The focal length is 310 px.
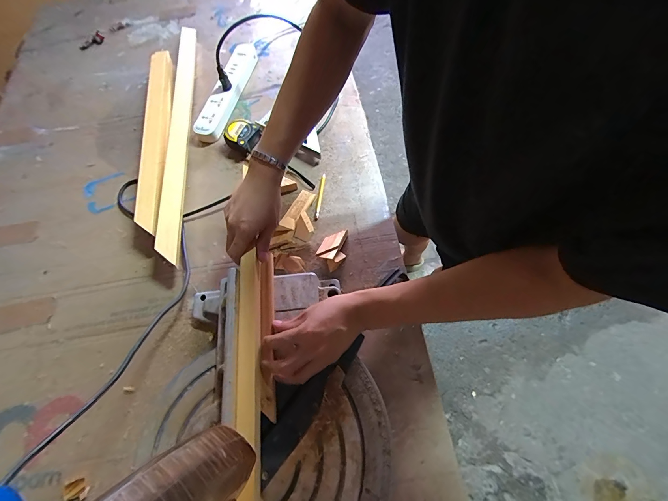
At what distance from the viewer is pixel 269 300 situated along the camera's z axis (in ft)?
1.504

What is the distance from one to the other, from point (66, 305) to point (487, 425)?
1276 millimetres

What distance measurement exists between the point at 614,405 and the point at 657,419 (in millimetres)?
151

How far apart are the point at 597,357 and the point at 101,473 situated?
5.104ft

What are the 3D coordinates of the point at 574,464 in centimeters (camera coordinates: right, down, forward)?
(79.4, 70.9, 101.6)

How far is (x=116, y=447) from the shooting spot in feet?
1.556

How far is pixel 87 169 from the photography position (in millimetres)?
679

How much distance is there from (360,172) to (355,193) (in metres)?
0.055

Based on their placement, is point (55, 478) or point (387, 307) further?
point (55, 478)

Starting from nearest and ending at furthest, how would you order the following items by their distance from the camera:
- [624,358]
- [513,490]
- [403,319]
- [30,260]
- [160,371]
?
[403,319], [160,371], [30,260], [513,490], [624,358]

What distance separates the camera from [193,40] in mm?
835

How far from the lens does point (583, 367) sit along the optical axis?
1.166 metres

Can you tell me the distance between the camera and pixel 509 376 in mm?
1158

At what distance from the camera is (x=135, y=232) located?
0.625 metres

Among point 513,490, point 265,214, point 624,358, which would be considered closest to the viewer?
point 265,214

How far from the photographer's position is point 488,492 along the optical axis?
39.80 inches

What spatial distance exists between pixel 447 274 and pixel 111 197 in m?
0.683

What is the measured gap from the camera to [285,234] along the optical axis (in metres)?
0.581

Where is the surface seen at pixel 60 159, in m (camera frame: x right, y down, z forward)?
(-0.622, -0.206, 0.698)

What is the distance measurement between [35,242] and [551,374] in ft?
5.168

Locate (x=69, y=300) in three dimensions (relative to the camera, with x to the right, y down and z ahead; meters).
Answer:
(-0.487, 0.092, 0.566)

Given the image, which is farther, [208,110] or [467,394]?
[467,394]

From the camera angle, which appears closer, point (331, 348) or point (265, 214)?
point (331, 348)
